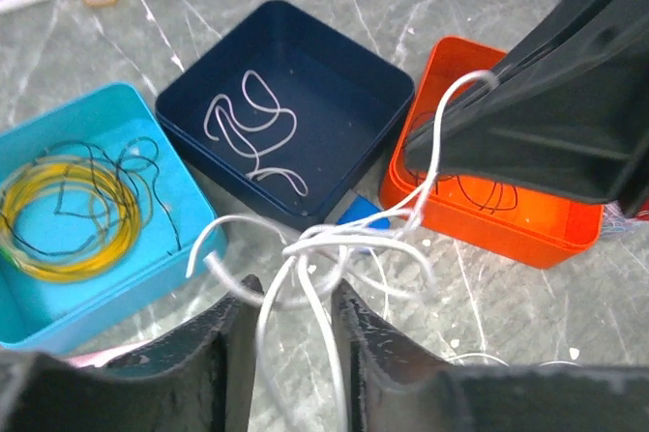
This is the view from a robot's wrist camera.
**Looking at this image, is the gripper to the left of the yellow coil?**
No.

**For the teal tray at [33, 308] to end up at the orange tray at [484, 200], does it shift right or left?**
right

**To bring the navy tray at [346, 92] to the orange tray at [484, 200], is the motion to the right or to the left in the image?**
right

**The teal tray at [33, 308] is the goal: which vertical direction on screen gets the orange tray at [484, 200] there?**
down

